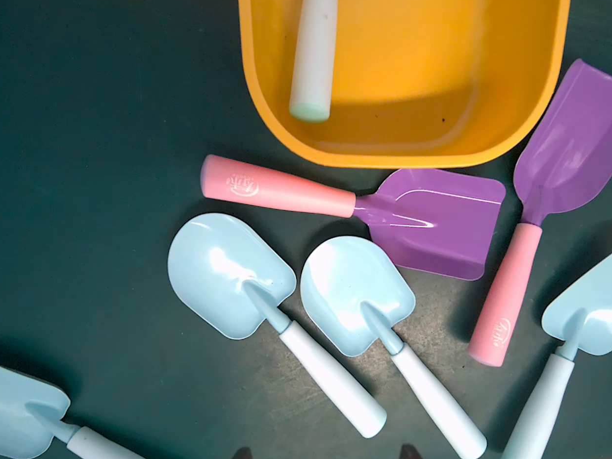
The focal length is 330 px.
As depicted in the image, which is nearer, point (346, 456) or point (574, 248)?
point (574, 248)

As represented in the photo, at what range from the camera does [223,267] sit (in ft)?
0.79

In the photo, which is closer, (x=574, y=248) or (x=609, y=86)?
(x=609, y=86)

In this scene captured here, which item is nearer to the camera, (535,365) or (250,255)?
(250,255)

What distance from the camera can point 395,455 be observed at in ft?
0.92

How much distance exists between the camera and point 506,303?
0.767ft

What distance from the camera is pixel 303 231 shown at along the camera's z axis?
9.84 inches

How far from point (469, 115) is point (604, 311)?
0.616ft

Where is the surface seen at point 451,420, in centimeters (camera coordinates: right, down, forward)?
(11.7, 14.3, 24.6)

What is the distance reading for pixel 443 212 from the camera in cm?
23.1

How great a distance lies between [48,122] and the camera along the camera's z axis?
9.48 inches

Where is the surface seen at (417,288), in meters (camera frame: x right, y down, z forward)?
(0.090, 0.045, 0.257)

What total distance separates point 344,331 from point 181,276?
0.415 feet

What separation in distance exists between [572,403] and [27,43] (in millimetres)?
494

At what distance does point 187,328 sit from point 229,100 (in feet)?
0.54

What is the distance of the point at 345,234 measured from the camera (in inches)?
9.80

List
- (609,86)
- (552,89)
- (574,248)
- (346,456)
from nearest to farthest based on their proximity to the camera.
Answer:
1. (552,89)
2. (609,86)
3. (574,248)
4. (346,456)

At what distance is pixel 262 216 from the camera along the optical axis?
0.814ft

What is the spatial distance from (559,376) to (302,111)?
0.926 ft

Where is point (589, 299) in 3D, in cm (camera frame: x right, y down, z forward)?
(22.7, 5.3, 24.5)

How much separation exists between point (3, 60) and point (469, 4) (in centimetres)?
30.8

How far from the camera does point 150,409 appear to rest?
0.27 meters

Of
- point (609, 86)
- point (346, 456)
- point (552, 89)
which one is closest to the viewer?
point (552, 89)
